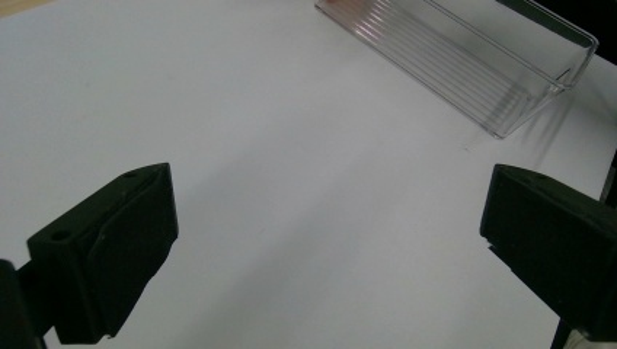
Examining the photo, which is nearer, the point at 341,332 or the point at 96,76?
the point at 341,332

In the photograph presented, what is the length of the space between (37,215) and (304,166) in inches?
7.20

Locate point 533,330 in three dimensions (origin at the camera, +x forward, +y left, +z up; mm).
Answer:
(223, -160, -111)

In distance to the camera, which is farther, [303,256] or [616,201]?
[616,201]

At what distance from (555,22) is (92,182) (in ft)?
1.402

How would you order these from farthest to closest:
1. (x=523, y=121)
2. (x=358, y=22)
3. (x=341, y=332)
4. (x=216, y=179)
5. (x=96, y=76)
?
1. (x=358, y=22)
2. (x=523, y=121)
3. (x=96, y=76)
4. (x=216, y=179)
5. (x=341, y=332)

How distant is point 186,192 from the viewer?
227 millimetres

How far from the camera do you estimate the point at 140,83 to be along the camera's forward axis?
0.874ft

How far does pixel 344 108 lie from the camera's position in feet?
0.964

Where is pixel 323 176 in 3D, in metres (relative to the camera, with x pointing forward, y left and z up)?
(0.254, -0.012, -0.001)

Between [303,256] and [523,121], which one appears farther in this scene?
[523,121]

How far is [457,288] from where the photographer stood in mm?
228

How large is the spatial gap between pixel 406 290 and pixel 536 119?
0.828ft

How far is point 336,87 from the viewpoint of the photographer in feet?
1.000

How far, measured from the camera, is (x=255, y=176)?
0.798 feet

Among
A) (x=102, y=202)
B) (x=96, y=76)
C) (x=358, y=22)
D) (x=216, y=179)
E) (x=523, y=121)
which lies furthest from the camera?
(x=358, y=22)

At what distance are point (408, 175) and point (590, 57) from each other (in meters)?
0.194

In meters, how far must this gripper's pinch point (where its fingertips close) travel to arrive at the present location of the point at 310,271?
0.122

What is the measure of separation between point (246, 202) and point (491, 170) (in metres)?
0.221

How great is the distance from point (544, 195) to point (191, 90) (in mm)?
266

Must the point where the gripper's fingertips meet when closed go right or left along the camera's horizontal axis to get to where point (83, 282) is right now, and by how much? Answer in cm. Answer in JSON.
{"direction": "left", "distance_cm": 5.2}

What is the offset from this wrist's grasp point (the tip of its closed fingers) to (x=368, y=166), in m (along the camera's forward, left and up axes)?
(0.155, -0.041, 0.009)

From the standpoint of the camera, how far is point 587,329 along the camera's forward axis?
63 millimetres

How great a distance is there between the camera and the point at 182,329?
7.29 inches

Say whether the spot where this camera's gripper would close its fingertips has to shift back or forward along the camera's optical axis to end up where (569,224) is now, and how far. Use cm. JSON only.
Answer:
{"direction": "back", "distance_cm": 4.6}

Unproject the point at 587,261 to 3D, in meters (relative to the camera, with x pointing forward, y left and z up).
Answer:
(0.062, -0.055, -0.017)

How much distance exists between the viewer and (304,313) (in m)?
0.201
